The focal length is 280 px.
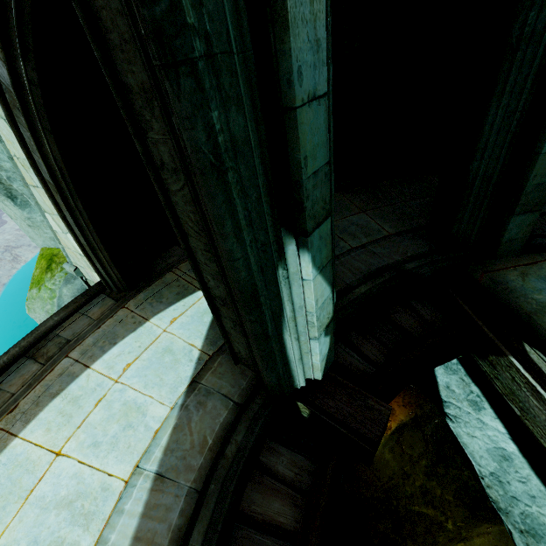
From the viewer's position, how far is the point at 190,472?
103 inches

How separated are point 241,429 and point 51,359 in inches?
121

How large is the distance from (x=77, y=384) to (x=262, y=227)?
3442mm

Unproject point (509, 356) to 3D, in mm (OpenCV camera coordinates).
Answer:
(2709, 957, 3225)

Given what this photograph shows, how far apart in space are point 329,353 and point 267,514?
5.40 feet

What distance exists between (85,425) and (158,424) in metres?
0.88

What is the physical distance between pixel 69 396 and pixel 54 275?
3810 mm

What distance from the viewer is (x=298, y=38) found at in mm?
1274

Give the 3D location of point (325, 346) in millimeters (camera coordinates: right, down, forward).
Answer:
(554, 774, 2938)

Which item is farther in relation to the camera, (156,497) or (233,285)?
(156,497)

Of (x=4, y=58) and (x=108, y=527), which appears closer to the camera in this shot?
(x=4, y=58)

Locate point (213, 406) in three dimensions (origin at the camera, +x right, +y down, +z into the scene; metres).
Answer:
(-0.65, 1.46, 3.06)

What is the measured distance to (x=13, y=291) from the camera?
33656 millimetres

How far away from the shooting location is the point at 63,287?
6.15 m

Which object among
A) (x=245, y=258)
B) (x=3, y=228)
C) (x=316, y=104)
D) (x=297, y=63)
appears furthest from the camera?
(x=3, y=228)

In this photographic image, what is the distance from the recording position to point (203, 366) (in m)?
3.46

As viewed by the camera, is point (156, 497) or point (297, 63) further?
point (156, 497)

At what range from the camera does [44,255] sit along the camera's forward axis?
6.38 m

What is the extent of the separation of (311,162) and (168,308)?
3477 mm

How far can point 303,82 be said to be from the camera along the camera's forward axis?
1.39m

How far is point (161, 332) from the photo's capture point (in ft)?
13.1

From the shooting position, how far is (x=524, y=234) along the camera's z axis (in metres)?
3.86

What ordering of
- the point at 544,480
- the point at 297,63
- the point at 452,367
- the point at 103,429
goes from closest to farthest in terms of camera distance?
1. the point at 297,63
2. the point at 103,429
3. the point at 544,480
4. the point at 452,367
